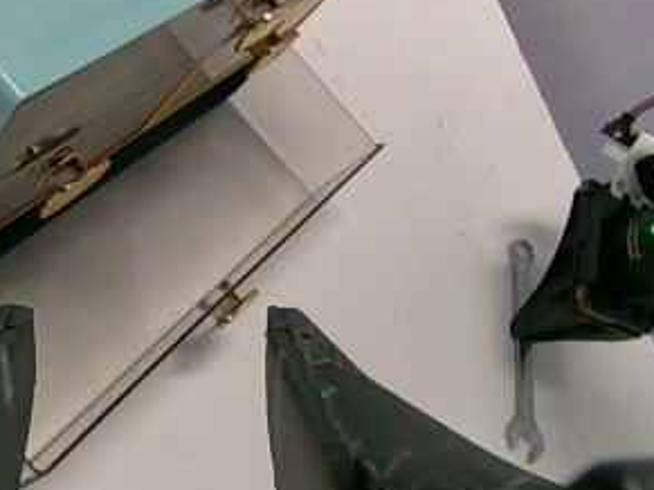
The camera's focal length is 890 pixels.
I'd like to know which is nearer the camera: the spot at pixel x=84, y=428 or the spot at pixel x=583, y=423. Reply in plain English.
The spot at pixel x=84, y=428, it seems.
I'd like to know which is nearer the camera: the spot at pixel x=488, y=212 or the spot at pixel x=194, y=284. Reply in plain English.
The spot at pixel x=194, y=284, it seems.
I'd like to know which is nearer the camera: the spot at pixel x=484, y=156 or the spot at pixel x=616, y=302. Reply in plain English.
The spot at pixel x=616, y=302, it seems.
